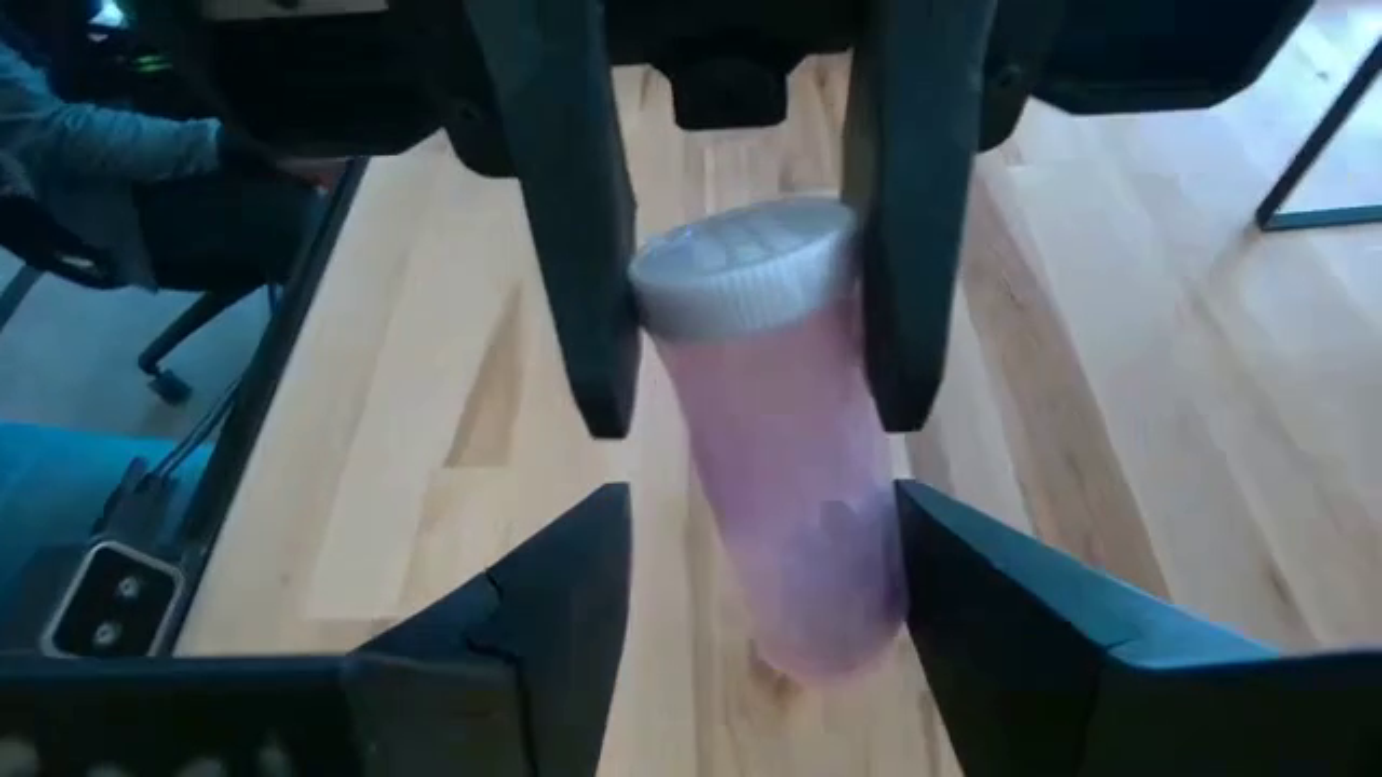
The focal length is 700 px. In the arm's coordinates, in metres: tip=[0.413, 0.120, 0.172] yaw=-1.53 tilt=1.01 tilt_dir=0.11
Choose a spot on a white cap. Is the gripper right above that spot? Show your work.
White cap: pixel (748, 270)
Spot straight below the gripper: (772, 506)
Offset right in the picture ≈ 0.000 m
Offset up in the picture ≈ 0.005 m
Picture right, in the arm's axes = (cos(yaw), sin(yaw)) = (cos(-1.53), sin(-1.53)) = (0.041, -0.999)
Picture up, in the arm's axes = (-sin(yaw), cos(yaw)) = (0.999, 0.041)
Move = offset right * picture right + offset up * picture up = 0.000 * (0.041, -0.999) + 0.005 * (0.999, 0.041) = (0.005, 0.000) m
New position = tip + move = (0.413, 0.120) + (0.005, 0.000) = (0.418, 0.120) m
Length of the move = sqrt(0.005^2 + 0.000^2) = 0.005 m
Lined up (within 0.02 m)? 0.005 < 0.02, so yes
